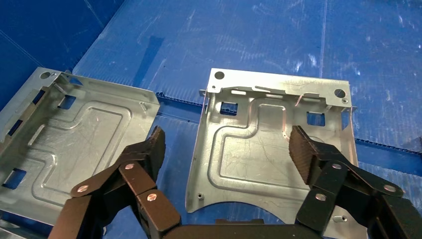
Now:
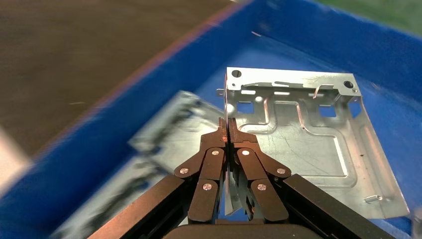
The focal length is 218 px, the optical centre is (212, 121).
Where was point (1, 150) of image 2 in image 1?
out of view
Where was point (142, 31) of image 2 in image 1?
out of view
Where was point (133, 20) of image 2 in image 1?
out of view
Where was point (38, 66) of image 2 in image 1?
out of view
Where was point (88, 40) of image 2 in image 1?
out of view
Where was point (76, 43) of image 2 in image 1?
out of view
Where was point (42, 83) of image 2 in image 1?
out of view
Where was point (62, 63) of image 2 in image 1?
out of view
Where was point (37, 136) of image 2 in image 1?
out of view
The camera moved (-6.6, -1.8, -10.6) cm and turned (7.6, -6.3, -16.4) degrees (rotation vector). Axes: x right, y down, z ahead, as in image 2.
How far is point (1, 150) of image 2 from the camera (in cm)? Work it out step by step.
Same point in image 1: out of view, so can't triangulate
Depth ~ 28.7 cm
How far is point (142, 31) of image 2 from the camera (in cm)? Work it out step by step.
Same point in image 1: out of view, so can't triangulate
Depth ~ 48.5 cm
